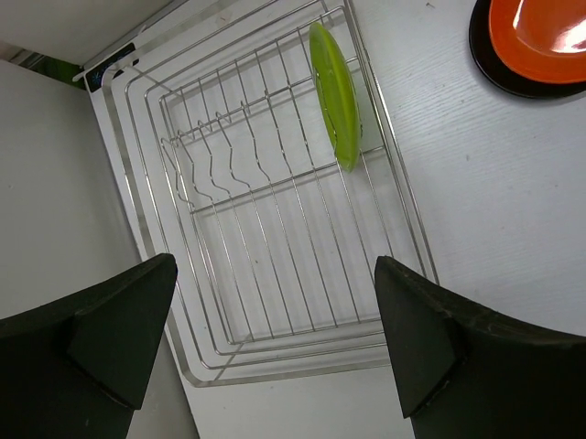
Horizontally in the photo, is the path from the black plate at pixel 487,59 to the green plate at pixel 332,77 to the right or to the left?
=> Left.
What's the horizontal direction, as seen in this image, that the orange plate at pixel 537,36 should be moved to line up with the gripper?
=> Left.
